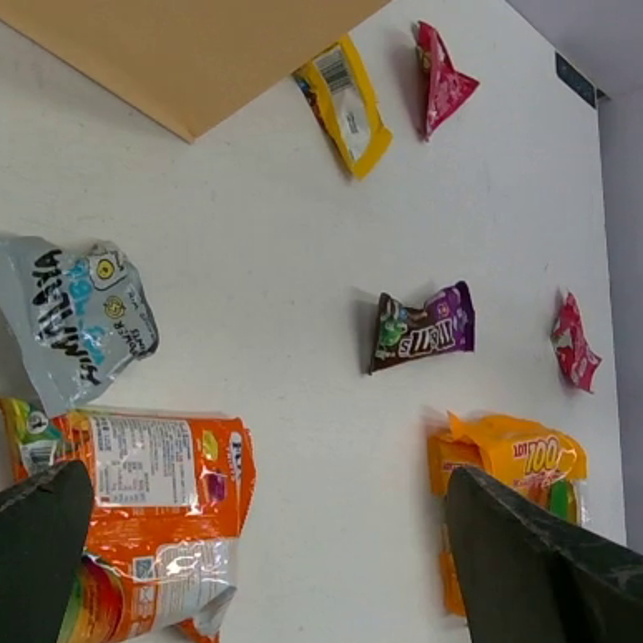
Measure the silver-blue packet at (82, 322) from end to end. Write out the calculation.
Actual size ≈ 7.6 cm
Endpoints: (48, 242), (109, 385)
Size in the image = sqrt((109 - 48)^2 + (385 - 242)^2) = 155 px
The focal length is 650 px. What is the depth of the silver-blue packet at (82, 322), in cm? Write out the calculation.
Distance = focal length * actual size / size in the image = 650 * 7.6 / 155 = 31.9 cm
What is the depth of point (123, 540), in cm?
31.5
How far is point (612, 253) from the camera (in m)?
0.88
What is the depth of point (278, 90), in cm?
46.9
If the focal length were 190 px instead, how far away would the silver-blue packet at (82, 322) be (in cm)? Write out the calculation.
Distance = focal length * actual size / size in the image = 190 * 7.6 / 155 = 9.3 cm
